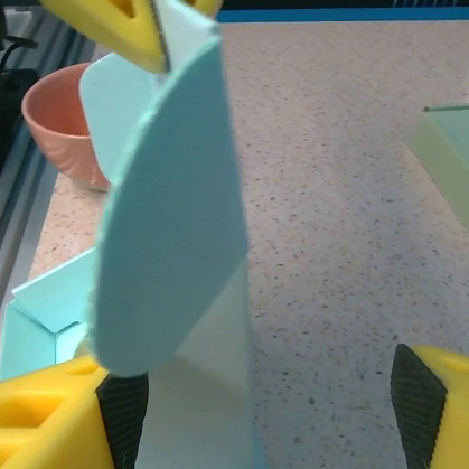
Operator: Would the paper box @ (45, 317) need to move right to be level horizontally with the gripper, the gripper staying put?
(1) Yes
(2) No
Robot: 1
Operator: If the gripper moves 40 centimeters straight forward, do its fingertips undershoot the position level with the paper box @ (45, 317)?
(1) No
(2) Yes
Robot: 1
